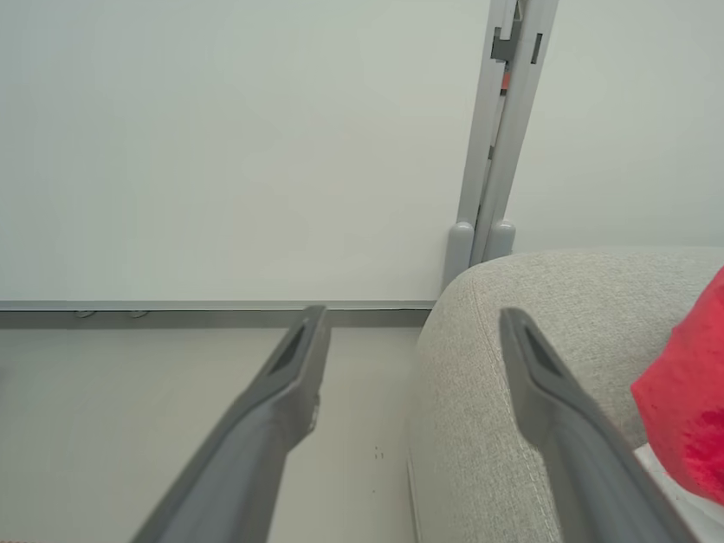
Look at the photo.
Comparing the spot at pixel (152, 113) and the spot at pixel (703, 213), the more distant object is the spot at pixel (703, 213).
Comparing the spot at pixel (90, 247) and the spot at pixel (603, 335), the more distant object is the spot at pixel (90, 247).
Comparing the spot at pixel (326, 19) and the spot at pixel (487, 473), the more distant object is the spot at pixel (326, 19).
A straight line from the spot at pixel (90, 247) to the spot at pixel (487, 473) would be 26in long.
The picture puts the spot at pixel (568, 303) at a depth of 12in.
